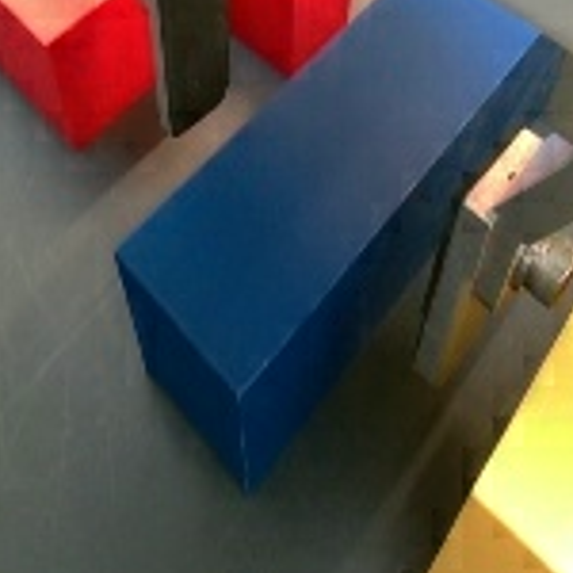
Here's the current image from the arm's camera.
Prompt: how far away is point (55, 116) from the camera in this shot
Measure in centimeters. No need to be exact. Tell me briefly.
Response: Close to 18cm.

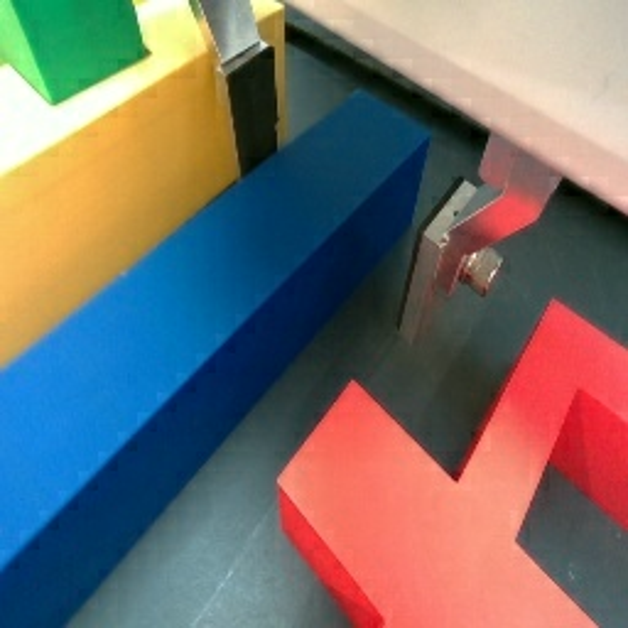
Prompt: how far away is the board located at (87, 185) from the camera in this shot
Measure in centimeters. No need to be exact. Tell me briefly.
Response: Close to 13cm.

